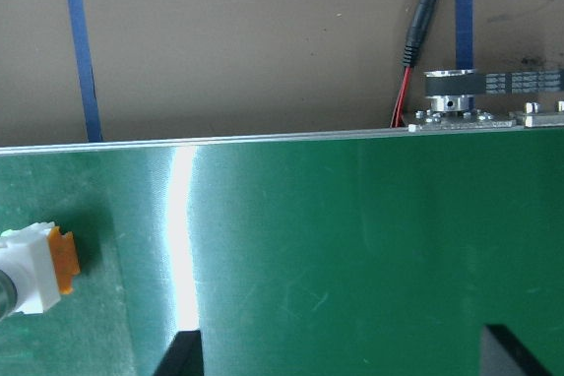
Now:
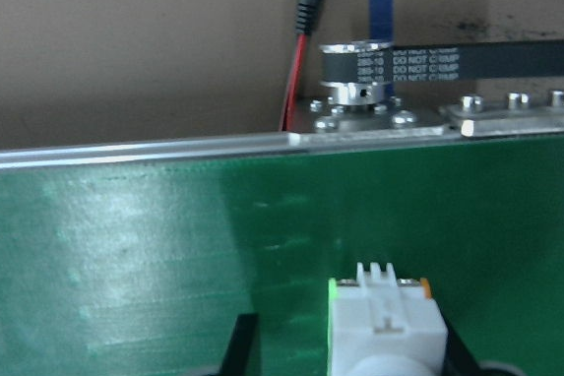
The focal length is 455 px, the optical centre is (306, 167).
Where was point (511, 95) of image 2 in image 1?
[559, 102]
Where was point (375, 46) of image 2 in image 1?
[463, 72]
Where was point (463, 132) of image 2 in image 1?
[525, 124]
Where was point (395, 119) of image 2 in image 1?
[479, 117]
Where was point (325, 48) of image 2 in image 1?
[427, 73]
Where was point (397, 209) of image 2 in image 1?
[479, 175]
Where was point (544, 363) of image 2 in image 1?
out of view
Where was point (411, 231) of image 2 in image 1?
[489, 191]
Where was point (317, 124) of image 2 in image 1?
[425, 120]
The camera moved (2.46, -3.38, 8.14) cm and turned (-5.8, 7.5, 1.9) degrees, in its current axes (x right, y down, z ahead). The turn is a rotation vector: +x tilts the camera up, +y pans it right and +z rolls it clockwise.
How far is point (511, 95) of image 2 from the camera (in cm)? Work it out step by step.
In image 1: (559, 102)
Lens distortion: small
Corrected for the turn = (559, 102) rotated by (5.8, -7.5, -1.9) degrees = (487, 52)
Shift in y = 52 - 95 = -43 px
Pixels from centre = 52 - 167 = -115 px
Depth = (focal length * move down - pixels from centre * move ahead) / shift = (455 * (-3.38) - (-115) * 8.14) / (-43) = (-1537.9 - (-936.1)) / (-43) = -601.8 / (-43) = 14.0 cm
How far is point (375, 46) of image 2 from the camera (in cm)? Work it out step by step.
In image 1: (463, 72)
Lens distortion: small
Corrected for the turn = (463, 72) rotated by (5.8, -7.5, -1.9) degrees = (398, 23)
Shift in x = 398 - 375 = 23 px
Pixels from centre = 398 - 306 = 92 px
Depth = (focal length * move right - pixels from centre * move ahead) / shift = (455 * 2.46 - 92 * 8.14) / 23 = (1119.3 - 748.88) / 23 = 370.42 / 23 = 16.1 cm
